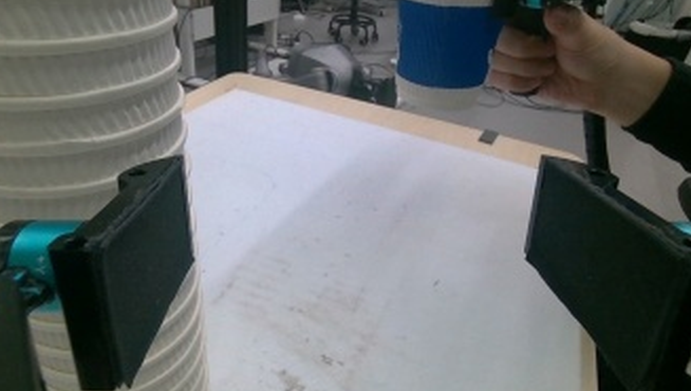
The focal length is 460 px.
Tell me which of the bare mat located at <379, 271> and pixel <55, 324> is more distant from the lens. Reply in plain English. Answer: It would be the bare mat located at <379, 271>.
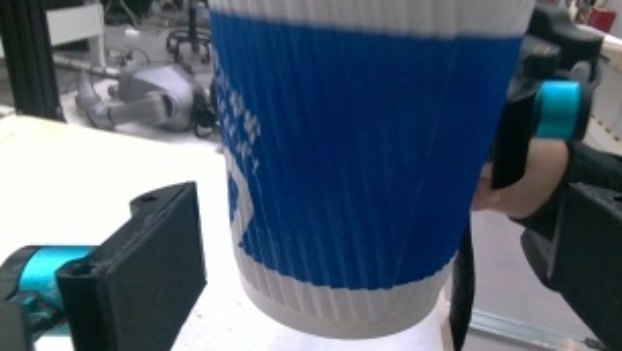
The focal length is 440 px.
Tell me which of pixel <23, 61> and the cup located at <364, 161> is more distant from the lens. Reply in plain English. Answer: It would be pixel <23, 61>.
